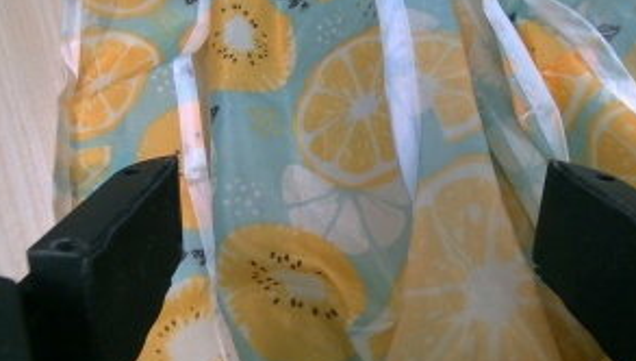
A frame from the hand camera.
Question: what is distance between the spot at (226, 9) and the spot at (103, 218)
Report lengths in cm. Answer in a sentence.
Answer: A straight line from the spot at (226, 9) to the spot at (103, 218) would be 12.5 centimeters long.

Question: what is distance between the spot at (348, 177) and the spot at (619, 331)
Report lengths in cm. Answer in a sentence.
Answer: A straight line from the spot at (348, 177) to the spot at (619, 331) would be 8.7 centimeters long.

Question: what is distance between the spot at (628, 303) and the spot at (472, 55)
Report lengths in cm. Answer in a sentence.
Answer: A straight line from the spot at (628, 303) to the spot at (472, 55) would be 11.1 centimeters long.

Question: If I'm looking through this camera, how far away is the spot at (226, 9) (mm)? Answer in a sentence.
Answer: The distance between the lens and the spot at (226, 9) is 175 millimeters.

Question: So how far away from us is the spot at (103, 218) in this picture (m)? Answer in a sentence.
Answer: In camera coordinates, the spot at (103, 218) has a depth of 0.072 meters.

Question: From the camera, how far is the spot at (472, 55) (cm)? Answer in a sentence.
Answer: From the lens, the spot at (472, 55) is about 16.5 centimeters away.

